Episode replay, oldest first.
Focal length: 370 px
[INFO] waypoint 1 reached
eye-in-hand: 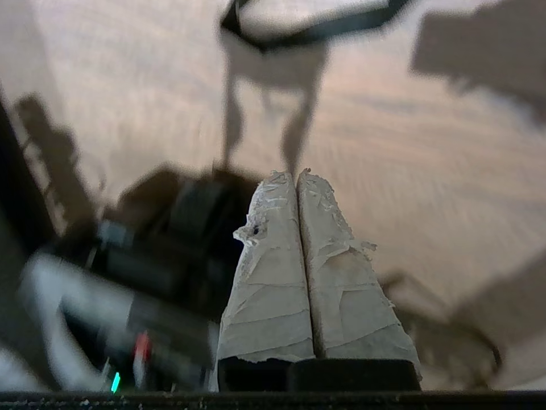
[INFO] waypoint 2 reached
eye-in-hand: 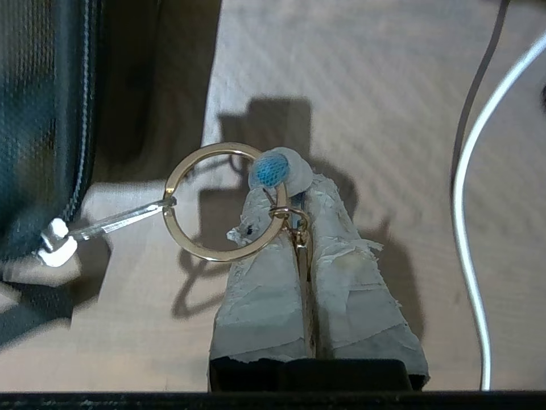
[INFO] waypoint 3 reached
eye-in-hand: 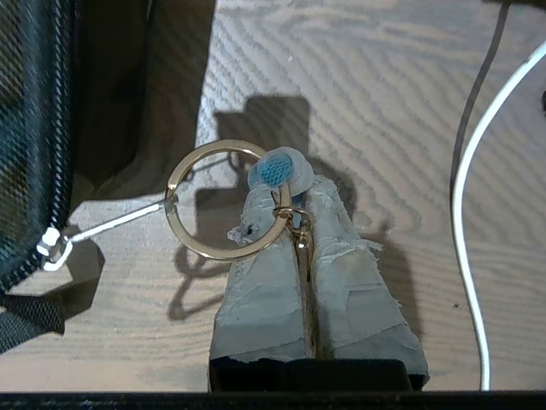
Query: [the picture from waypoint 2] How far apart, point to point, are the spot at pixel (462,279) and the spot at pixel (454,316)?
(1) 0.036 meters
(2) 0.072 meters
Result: (1) 0.036 meters
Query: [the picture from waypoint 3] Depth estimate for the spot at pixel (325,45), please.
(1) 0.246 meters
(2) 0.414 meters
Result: (1) 0.246 meters
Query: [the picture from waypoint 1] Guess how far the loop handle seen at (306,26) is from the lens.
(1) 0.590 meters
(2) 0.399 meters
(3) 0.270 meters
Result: (2) 0.399 meters
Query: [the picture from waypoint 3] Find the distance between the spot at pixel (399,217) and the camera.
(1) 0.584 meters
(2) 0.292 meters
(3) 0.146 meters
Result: (2) 0.292 meters
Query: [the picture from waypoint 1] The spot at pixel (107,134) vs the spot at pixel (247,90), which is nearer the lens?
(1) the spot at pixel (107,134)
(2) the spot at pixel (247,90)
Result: (2) the spot at pixel (247,90)
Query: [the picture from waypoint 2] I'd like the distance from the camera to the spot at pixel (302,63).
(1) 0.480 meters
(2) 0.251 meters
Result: (2) 0.251 meters
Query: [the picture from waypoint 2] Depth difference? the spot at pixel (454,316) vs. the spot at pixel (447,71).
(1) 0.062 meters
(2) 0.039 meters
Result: (1) 0.062 meters
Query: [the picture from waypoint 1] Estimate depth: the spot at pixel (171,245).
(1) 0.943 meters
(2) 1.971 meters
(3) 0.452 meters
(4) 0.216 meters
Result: (3) 0.452 meters
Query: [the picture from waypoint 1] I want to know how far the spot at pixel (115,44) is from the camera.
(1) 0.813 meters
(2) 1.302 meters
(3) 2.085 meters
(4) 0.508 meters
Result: (4) 0.508 meters
